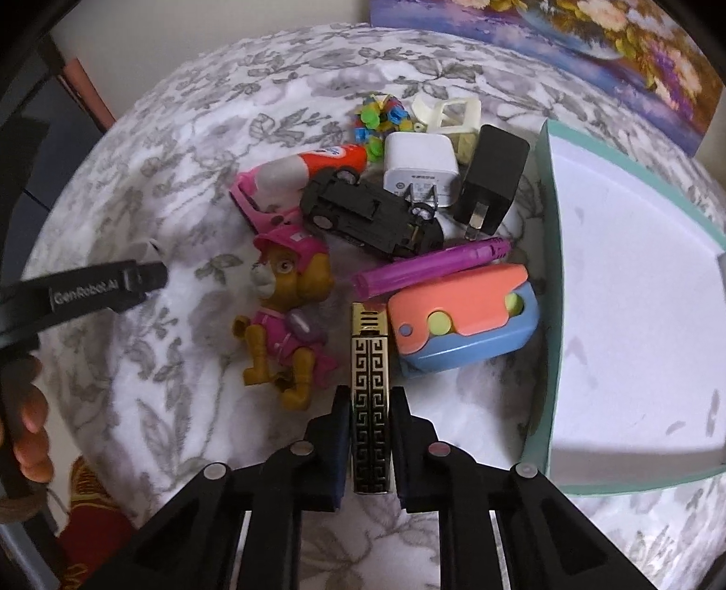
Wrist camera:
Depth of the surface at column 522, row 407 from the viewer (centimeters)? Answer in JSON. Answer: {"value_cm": 11.5}
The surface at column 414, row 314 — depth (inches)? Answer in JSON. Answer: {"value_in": 4.6}
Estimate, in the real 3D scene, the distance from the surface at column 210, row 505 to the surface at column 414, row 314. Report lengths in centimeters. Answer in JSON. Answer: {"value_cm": 10.0}
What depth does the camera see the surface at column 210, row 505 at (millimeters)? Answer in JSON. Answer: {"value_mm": 48}
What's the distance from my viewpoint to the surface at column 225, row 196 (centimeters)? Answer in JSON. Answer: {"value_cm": 18.5}
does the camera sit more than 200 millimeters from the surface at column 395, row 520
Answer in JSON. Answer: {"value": false}
